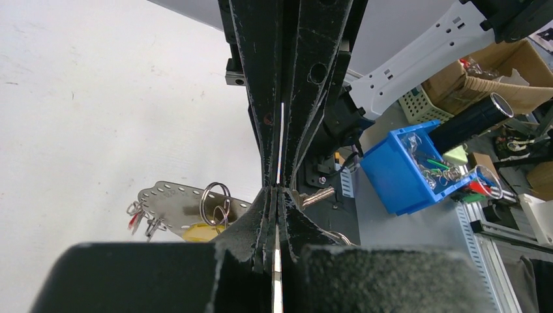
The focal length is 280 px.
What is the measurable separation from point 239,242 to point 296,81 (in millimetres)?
88

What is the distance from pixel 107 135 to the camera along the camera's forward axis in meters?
0.405

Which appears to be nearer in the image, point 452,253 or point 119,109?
point 452,253

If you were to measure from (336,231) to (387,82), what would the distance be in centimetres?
26.8

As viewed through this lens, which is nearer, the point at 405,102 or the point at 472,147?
the point at 405,102

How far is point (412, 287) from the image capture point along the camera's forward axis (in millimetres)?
30

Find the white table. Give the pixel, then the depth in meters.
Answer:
(98, 98), 0.425 meters

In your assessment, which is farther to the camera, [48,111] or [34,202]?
[48,111]

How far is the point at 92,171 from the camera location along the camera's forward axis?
1.222 feet

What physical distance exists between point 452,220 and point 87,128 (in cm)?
78.5

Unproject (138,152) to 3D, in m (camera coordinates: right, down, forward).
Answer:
(-0.208, -0.010, 0.413)

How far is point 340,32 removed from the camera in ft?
0.412

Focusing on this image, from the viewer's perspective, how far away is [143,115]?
1.460 ft

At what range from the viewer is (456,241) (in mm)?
659

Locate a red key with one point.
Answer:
(134, 220)

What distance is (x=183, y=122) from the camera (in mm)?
473

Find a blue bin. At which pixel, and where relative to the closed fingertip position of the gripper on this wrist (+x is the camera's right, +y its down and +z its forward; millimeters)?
(395, 175), offset (227, 13, 403)

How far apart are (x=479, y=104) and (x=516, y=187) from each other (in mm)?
3114

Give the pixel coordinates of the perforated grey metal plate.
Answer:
(171, 201)

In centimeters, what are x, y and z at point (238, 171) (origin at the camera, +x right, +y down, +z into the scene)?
(-7.0, 2.0, 47.5)

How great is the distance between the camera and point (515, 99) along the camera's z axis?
0.695m
